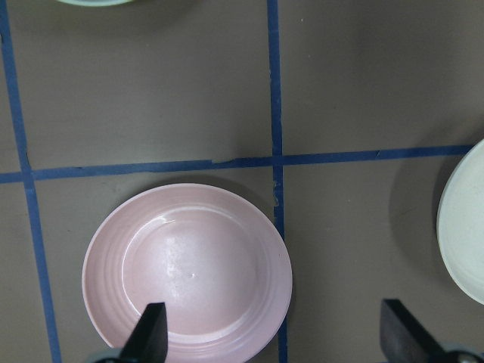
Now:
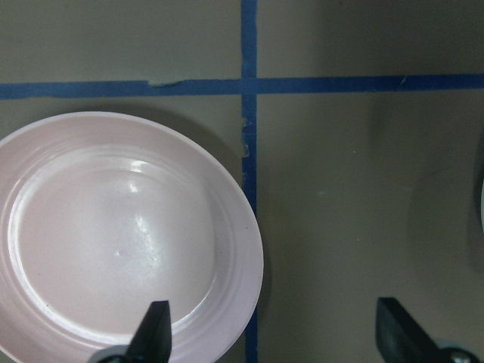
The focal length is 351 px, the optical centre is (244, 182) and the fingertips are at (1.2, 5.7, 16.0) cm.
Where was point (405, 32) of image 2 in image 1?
[378, 123]
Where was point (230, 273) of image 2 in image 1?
[268, 288]
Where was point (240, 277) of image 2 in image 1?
[275, 291]
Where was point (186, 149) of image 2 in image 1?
[237, 203]
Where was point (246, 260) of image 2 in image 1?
[280, 278]
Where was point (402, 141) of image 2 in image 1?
[381, 192]
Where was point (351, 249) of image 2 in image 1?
[351, 268]
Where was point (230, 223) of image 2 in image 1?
[267, 251]
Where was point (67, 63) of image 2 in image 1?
[159, 150]
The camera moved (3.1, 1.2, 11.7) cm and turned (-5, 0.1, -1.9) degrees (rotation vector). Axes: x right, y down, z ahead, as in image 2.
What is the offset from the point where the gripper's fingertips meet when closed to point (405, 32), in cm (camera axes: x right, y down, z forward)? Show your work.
Match in image 1: (378, 123)
Lens distortion: small
Corrected for the turn = (378, 123) rotated by (5, -0.1, 1.9) degrees = (382, 96)
Parallax in y = 96 − 32 = 64 px
Pixels from centre = 96 − 182 = -86 px
Depth = (focal length × move down − pixels from centre × move ahead) / parallax = (351 × 1.2 − (-86) × 11.7) / 64 = (421.2 − (-1006.2)) / 64 = 1427.4 / 64 = 22.3 cm
Right of the camera = (x − centre x) × depth / focal length = (405 − 244) × 22.3 / 351 = 10.2 cm
Down from the camera = (y − centre y) × depth / focal length = (32 − 182) × 22.3 / 351 = -9.5 cm
From the fingertips = (right, down, depth) − fingertips = (10.2, -9.5, 22.3) − (1.2, 5.7, 16.0) = (9.0, -15.2, 6.3) cm
Between the fingers? no
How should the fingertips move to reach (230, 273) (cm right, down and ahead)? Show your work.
Match in image 1: (268, 288)
Lens distortion: small
Corrected for the turn = (268, 288) rotated by (5, -0.1, 1.9) degrees = (264, 256)
Parallax in x = 264 − 230 = 34 px
Pixels from centre = 264 − 244 = 20 px
Depth = (focal length × move right − pixels from centre × move ahead) / parallax = (351 × 3.1 − 20 × 11.7) / 34 = (1088.1 − 234) / 34 = 854.1 / 34 = 25.1 cm
Right of the camera = (x − centre x) × depth / focal length = (230 − 244) × 25.1 / 351 = -1.0 cm
Down from the camera = (y − centre y) × depth / focal length = (273 − 182) × 25.1 / 351 = 6.5 cm
From the fingertips = (right, down, depth) − fingertips = (-1.0, 6.5, 25.1) − (1.2, 5.7, 16.0) = (-2.2, 0.8, 9.1) cm
Between the fingers? no
